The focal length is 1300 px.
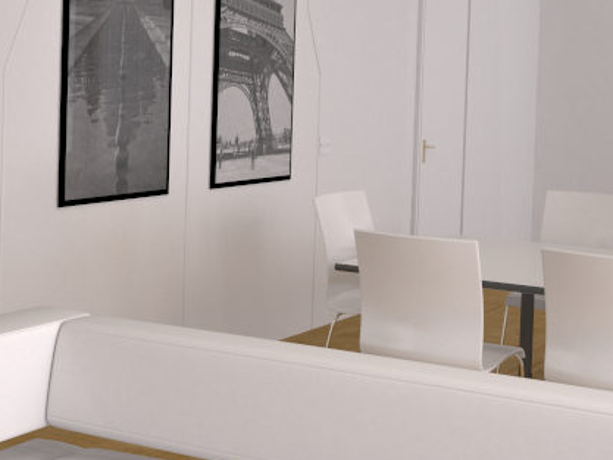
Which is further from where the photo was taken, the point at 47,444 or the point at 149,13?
the point at 149,13

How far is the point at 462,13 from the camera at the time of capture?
370 inches

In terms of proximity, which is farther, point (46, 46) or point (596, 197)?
point (596, 197)

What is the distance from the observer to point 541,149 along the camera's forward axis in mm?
11004

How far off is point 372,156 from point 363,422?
524 cm

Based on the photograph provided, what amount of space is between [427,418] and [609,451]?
15.3 inches

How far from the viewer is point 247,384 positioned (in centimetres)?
299

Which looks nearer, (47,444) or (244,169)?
(47,444)

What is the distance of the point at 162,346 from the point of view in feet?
10.2

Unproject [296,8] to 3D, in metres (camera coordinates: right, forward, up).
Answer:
(-0.06, 7.03, 1.21)

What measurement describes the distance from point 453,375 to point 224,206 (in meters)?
3.88

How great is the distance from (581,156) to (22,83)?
6.59 metres

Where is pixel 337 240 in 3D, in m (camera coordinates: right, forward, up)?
(0.14, 5.78, -0.04)

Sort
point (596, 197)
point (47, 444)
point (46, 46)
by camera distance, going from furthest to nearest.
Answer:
1. point (596, 197)
2. point (46, 46)
3. point (47, 444)

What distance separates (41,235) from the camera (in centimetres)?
541

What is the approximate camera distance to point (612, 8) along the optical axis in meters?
10.6

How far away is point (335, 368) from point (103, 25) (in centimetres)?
309

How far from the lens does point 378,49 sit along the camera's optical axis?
7.95m

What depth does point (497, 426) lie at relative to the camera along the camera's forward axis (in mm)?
2695

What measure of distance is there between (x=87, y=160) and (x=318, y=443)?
297cm

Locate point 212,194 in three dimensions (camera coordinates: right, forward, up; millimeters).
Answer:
(-468, 6489, 177)

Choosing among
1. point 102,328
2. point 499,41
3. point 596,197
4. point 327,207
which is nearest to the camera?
point 102,328

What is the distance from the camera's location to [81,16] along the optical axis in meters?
5.45
